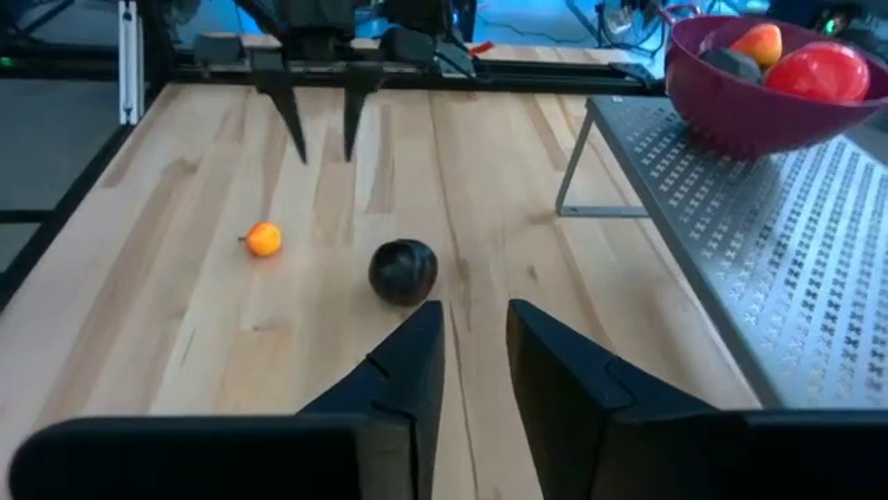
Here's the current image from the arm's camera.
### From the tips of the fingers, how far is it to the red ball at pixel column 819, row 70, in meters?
The gap is 0.323 m.

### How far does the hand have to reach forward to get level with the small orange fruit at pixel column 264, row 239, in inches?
Around 11.7 in forward.

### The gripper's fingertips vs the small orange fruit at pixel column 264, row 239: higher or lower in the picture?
The gripper's fingertips are lower in the picture.

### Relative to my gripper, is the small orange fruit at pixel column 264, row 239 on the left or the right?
From what I can see, left.

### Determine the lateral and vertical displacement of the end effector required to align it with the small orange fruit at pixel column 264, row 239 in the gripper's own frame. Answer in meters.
Go 0.174 m left and 0.081 m down.

